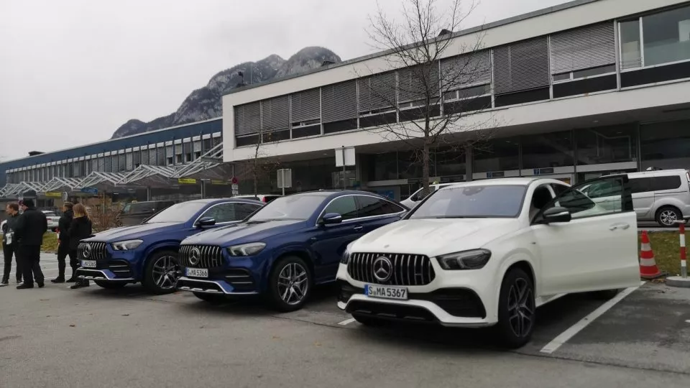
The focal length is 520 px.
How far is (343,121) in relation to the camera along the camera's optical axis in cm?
2738

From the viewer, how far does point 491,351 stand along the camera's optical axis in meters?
4.97

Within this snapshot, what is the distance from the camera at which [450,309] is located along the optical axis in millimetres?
4754

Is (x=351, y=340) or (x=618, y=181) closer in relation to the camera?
(x=351, y=340)

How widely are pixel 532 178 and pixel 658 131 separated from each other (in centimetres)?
1762

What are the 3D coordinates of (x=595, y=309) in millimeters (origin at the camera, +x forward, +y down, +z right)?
(6594, 1476, 3204)

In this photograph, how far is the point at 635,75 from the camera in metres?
19.1

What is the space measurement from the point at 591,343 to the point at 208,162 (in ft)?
102

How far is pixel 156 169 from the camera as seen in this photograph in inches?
1432

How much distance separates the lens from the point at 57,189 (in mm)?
49219

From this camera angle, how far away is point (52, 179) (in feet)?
167

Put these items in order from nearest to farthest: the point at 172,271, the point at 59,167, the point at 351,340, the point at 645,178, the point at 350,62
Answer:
1. the point at 351,340
2. the point at 172,271
3. the point at 645,178
4. the point at 350,62
5. the point at 59,167

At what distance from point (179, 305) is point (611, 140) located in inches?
782

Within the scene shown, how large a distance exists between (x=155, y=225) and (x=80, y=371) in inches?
195

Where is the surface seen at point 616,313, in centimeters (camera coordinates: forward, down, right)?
(636, 148, 335)

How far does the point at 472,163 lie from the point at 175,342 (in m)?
21.3

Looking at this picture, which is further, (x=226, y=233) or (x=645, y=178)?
(x=645, y=178)

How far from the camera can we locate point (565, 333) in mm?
5555

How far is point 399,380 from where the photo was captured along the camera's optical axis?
427 centimetres

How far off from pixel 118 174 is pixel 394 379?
4149cm

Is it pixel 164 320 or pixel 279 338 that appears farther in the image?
pixel 164 320

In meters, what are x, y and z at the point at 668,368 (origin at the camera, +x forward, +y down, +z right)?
(4.37, 1.48, 2.74)

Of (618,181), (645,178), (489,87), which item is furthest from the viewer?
(489,87)
